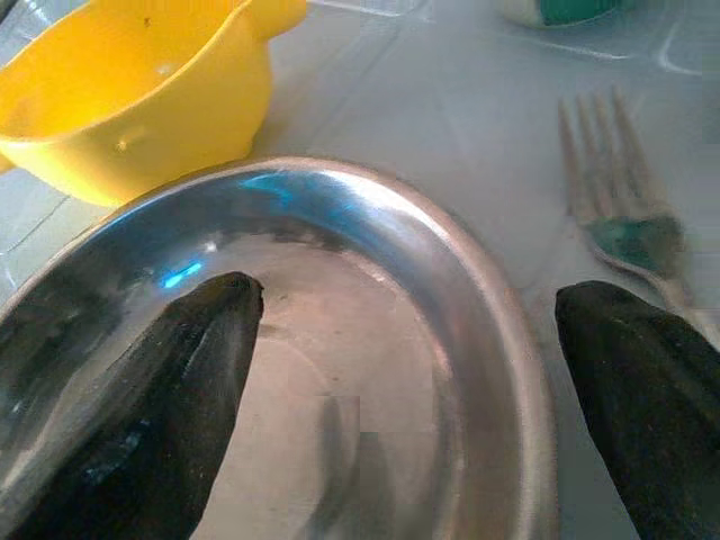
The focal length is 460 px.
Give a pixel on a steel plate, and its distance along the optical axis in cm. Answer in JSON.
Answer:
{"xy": [450, 293], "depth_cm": 11.4}

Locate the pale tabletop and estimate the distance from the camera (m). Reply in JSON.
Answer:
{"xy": [428, 101], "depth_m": 0.184}

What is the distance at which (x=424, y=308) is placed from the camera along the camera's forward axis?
0.408 ft

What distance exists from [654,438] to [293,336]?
0.310 ft

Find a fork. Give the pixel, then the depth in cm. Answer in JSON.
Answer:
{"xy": [630, 215], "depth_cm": 12.8}

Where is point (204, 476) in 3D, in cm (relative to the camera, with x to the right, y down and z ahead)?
(-2.5, 3.3, 7.2)

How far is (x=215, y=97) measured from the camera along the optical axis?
140mm

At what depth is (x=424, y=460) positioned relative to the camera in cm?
10.7

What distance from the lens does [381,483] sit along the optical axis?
0.108 m

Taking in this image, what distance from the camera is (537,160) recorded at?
15.0 cm

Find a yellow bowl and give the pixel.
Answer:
(125, 101)

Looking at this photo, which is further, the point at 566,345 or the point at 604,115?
the point at 604,115

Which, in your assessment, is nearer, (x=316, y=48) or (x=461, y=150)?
(x=461, y=150)

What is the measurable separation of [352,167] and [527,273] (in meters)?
0.058

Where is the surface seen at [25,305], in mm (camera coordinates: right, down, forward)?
(-107, 13, 145)

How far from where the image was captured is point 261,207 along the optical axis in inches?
5.77

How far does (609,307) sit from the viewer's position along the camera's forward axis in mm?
80

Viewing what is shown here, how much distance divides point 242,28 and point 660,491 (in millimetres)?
154

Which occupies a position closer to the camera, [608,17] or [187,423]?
[187,423]

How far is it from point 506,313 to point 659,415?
36mm

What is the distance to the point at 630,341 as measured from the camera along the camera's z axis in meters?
0.071
